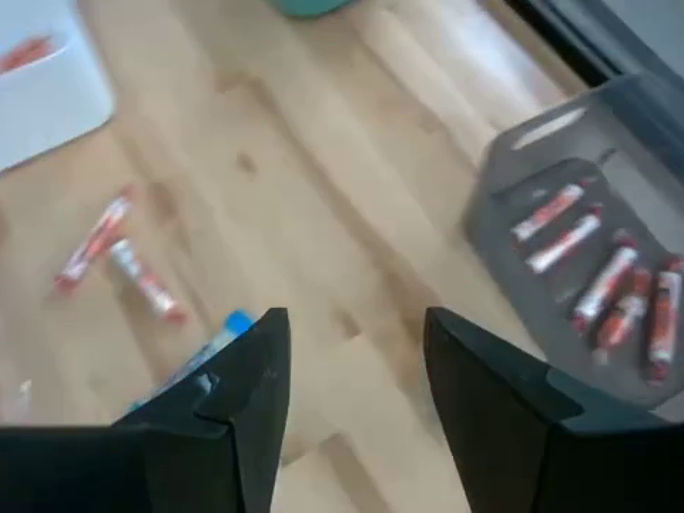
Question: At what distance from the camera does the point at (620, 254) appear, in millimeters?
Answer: 321 millimeters

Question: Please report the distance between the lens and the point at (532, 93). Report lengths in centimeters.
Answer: 38 centimeters

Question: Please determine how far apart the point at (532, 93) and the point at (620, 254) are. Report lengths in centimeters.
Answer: 15 centimeters

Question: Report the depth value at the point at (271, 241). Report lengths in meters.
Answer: 0.33 meters

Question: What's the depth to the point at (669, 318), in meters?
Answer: 0.31 meters

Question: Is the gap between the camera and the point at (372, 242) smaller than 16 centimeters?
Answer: no

